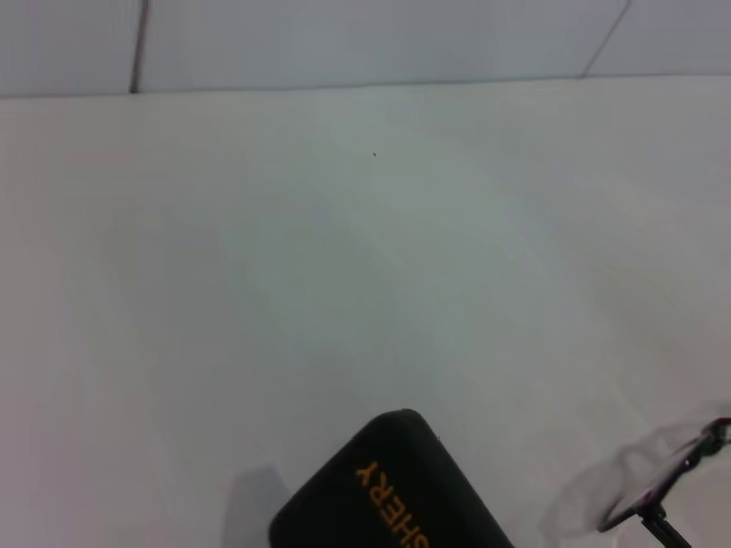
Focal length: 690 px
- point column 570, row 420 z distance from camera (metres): 0.378
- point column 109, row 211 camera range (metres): 0.378
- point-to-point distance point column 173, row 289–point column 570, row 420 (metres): 0.222
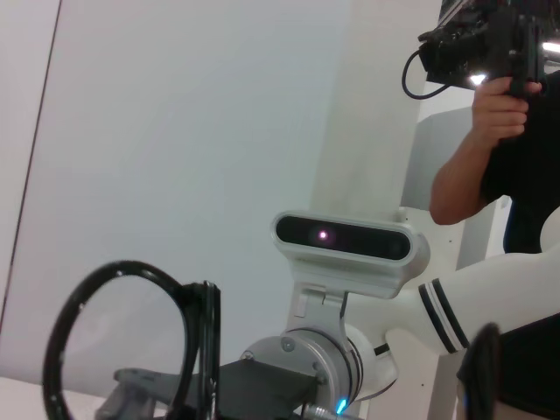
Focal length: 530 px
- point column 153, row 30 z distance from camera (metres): 0.716
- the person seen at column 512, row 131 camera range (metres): 0.658
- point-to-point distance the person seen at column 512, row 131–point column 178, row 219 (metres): 0.442
